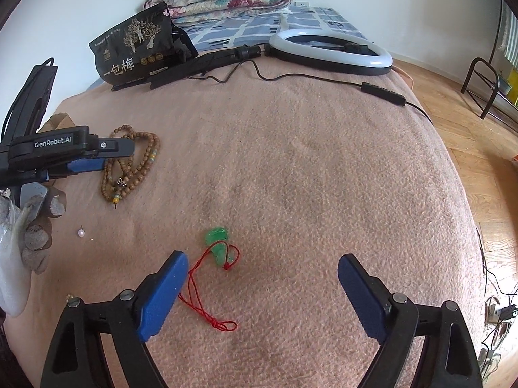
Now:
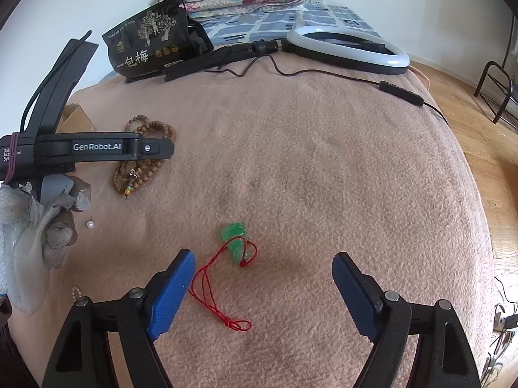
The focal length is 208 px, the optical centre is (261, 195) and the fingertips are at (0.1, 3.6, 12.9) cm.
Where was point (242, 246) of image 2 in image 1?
[225, 249]
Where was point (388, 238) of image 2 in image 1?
[369, 237]
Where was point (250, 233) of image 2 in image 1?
[232, 237]
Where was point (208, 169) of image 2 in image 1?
[191, 176]
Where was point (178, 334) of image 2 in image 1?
[168, 336]
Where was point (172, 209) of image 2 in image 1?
[158, 216]
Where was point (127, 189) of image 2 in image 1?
[115, 198]
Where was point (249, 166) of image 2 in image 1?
[230, 172]
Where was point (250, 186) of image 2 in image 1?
[231, 192]
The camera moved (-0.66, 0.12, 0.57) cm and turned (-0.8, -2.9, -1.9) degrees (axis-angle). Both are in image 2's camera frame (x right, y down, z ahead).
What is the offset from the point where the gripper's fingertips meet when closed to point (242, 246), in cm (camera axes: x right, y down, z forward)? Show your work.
Match in image 1: (225, 249)
Lens distortion: small
Corrected for the turn = (225, 249) rotated by (0.8, 2.9, 1.9) degrees = (234, 244)
Disparity in x = 234 - 242 = -8 px, too small to triangulate
Estimated depth ≈ 14.0 cm
Right of the camera = (x - centre x) * depth / focal length = (242 - 261) * 14.0 / 208 = -1.3 cm
Down from the camera = (y - centre y) * depth / focal length = (246 - 195) * 14.0 / 208 = 3.4 cm
From the fingertips = (right, down, depth) - fingertips = (-1.3, 3.4, 14.0) - (0.1, 3.6, 12.9) = (-1.4, -0.2, 1.1) cm
Would the fingertips close on that exact spot? maybe
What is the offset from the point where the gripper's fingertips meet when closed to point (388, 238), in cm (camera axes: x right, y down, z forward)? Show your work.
Match in image 1: (369, 237)
Lens distortion: too large to triangulate
Estimated depth ≈ 12.9 cm
Right of the camera ≈ 9.3 cm
Down from the camera ≈ 3.2 cm
From the fingertips = (right, down, depth) - fingertips = (9.3, 3.2, 12.9) - (0.1, 3.6, 12.9) = (9.2, -0.4, 0.0) cm
Would the fingertips close on that exact spot? no
